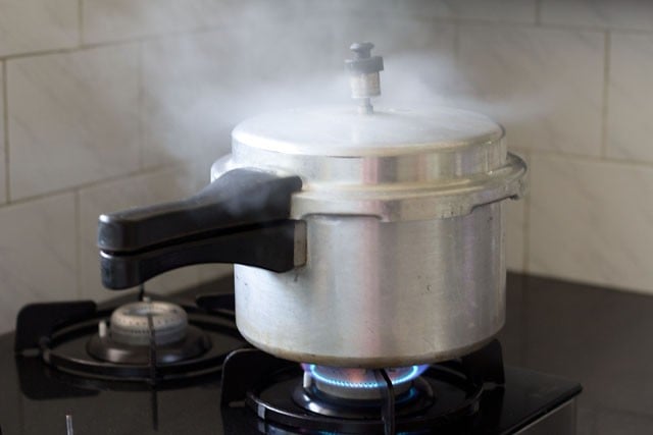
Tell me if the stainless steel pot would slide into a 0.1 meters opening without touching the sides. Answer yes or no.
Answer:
no
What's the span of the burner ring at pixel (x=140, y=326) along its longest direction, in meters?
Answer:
0.07 meters
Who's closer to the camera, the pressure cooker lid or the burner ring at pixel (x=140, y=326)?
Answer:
the pressure cooker lid
